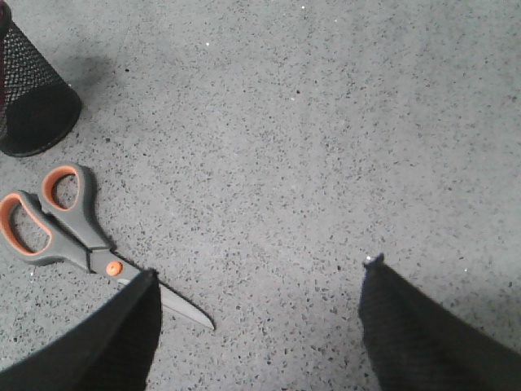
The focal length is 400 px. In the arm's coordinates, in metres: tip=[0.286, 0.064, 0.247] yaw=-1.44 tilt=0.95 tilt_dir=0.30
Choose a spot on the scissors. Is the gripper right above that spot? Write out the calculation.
Scissors: pixel (78, 242)
Going straight down, the gripper lands at: (319, 366)
Error right in the image ~ -0.162 m
Error up in the image ~ 0.090 m
Image right, in the arm's axes = (cos(yaw), sin(yaw)) = (cos(-1.44), sin(-1.44)) = (0.130, -0.991)
Image up, in the arm's axes = (-sin(yaw), cos(yaw)) = (0.991, 0.130)
Move = error right * image right + error up * image up = -0.162 * (0.130, -0.991) + 0.090 * (0.991, 0.130) = (0.068, 0.172) m
Goal = tip + move = (0.286, 0.064) + (0.068, 0.172) = (0.354, 0.236) m
Distance to move = sqrt(0.068**2 + 0.172**2) = 0.185 m
Lined up (within 0.02 m)? 0.185 >= 0.02, so no
